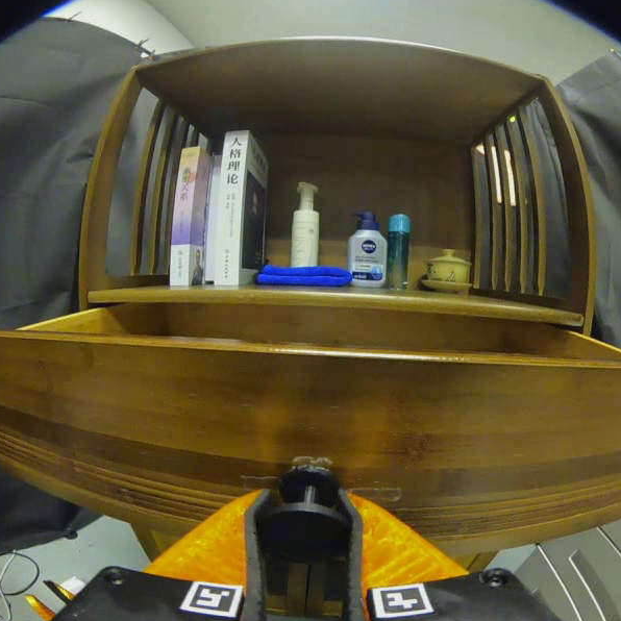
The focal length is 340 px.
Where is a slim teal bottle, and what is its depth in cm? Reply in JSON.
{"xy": [400, 224], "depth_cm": 50.3}
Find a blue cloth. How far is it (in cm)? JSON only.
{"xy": [275, 276], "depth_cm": 46.3}
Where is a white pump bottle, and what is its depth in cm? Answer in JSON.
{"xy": [307, 216], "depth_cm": 50.2}
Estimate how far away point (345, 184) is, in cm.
57.6
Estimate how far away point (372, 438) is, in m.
0.144
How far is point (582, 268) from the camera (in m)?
0.265
